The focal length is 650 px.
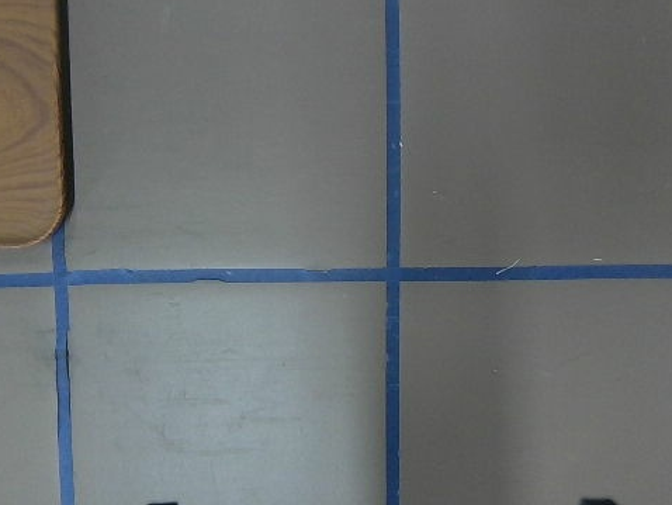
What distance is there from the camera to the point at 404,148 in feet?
1.523

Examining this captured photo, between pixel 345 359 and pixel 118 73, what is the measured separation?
0.852 ft

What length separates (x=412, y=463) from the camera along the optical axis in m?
0.471

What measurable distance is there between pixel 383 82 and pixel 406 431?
0.251 metres

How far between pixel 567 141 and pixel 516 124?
3.8cm

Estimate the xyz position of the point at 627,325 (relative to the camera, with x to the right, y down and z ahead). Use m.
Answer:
(0.209, 0.052, 0.466)

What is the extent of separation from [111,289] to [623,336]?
370mm

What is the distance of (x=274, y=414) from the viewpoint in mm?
471

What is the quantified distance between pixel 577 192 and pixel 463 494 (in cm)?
23.3

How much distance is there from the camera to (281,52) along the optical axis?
18.23 inches

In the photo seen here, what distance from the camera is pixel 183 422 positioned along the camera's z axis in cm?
47.1

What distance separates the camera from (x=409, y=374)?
0.469 m

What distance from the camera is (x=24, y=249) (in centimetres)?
46.8

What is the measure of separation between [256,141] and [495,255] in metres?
0.189

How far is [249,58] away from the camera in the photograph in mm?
463

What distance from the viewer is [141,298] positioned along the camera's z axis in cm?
46.9

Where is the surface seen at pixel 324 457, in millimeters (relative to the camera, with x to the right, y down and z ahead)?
(-9, 151, 471)

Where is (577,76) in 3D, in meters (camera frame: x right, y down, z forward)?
(0.168, -0.123, 0.462)
